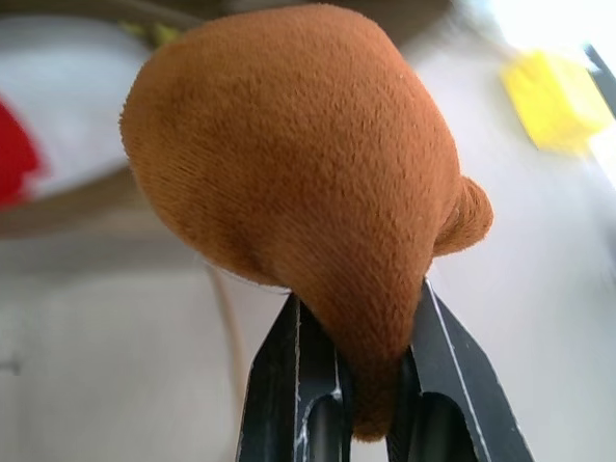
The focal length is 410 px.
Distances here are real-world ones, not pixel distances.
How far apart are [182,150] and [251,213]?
0.016 m

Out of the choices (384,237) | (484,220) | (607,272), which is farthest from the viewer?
(607,272)

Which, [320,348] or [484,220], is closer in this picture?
[320,348]

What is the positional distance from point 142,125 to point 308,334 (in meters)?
0.047

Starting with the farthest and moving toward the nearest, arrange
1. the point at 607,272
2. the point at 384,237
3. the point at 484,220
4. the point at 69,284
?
the point at 607,272, the point at 69,284, the point at 484,220, the point at 384,237

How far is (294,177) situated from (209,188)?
0.015 metres

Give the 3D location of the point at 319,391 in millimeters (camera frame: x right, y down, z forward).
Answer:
(2, 22, 56)

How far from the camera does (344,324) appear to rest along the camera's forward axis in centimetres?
6.3

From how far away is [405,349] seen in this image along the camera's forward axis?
0.064 meters

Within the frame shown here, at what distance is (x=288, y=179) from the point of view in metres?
0.063

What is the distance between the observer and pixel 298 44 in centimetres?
6.9

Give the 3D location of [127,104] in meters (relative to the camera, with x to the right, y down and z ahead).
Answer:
(-0.035, -0.025, 0.080)

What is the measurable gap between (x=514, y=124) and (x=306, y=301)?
18.30 inches

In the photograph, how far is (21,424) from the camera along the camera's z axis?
14.8 centimetres

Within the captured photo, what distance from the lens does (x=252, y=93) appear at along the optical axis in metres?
0.065

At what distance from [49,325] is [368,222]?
15.8 centimetres

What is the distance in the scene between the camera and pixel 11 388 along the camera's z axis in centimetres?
15.1

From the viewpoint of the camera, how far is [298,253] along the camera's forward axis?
0.209 ft

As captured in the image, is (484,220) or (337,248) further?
(484,220)

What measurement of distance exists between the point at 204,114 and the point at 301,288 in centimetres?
3.3

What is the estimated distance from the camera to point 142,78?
0.078m

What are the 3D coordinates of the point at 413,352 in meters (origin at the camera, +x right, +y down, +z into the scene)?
(0.016, 0.018, 0.061)

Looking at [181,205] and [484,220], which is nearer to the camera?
[181,205]
